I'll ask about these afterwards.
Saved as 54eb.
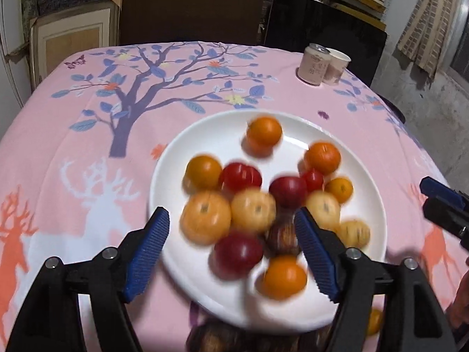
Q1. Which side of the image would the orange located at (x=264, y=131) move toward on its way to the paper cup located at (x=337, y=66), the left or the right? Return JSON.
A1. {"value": "right"}

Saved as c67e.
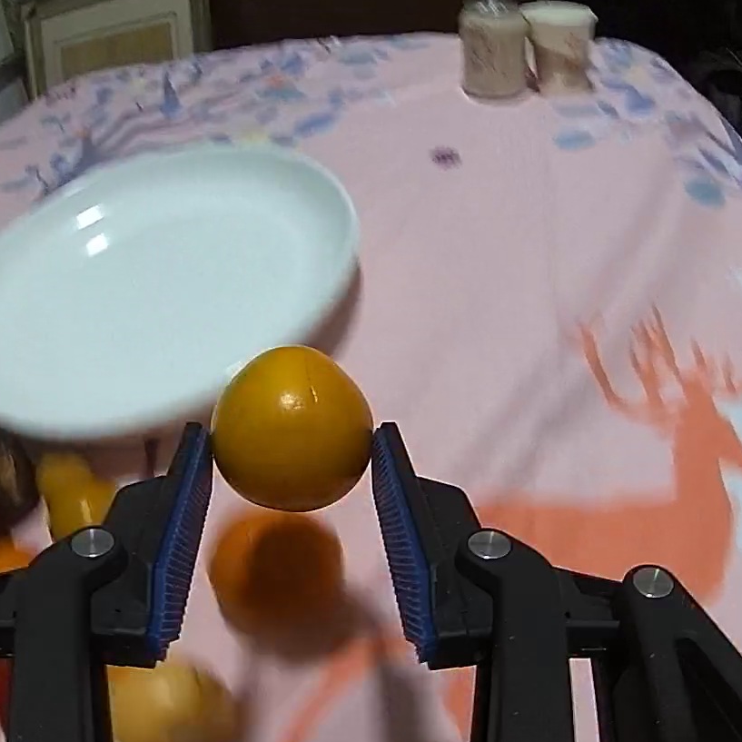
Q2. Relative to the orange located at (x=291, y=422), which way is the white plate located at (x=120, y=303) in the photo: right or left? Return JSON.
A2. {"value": "left"}

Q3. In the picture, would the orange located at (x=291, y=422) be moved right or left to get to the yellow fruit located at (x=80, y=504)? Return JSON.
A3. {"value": "left"}

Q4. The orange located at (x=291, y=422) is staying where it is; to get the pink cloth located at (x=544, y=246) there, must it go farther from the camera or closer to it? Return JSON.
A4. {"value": "closer"}

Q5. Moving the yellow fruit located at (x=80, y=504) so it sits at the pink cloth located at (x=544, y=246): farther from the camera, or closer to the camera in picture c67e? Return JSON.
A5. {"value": "farther"}

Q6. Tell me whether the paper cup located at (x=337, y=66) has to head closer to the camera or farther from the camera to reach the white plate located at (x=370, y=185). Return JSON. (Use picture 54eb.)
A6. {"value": "closer"}

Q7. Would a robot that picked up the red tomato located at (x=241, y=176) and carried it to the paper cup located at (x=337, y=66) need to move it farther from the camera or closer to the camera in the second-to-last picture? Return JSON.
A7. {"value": "farther"}

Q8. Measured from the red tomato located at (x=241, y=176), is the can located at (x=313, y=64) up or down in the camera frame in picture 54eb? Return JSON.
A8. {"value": "up"}

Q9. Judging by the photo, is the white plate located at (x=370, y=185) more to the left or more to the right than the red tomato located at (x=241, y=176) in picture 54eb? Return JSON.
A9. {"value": "right"}

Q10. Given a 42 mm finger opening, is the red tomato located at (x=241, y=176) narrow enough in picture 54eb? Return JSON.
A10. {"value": true}

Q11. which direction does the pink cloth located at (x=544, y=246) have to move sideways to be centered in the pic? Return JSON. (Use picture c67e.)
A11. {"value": "left"}

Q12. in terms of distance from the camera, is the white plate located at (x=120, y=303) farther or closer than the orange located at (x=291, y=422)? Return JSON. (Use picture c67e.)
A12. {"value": "farther"}

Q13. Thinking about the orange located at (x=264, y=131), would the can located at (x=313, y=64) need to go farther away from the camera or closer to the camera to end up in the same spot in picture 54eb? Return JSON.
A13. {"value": "closer"}

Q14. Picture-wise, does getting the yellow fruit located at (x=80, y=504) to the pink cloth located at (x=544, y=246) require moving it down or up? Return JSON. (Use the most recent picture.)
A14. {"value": "up"}

